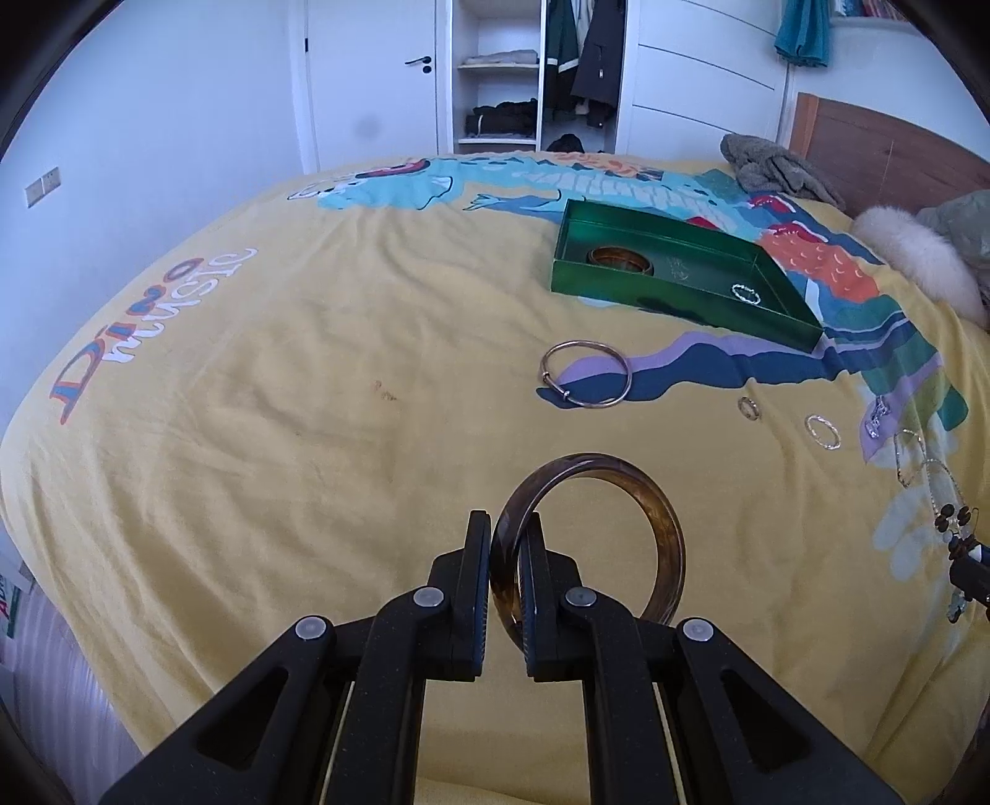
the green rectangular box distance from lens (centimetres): 39
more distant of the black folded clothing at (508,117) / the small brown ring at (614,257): black folded clothing
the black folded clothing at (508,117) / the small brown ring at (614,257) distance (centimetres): 148
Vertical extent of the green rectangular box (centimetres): 3
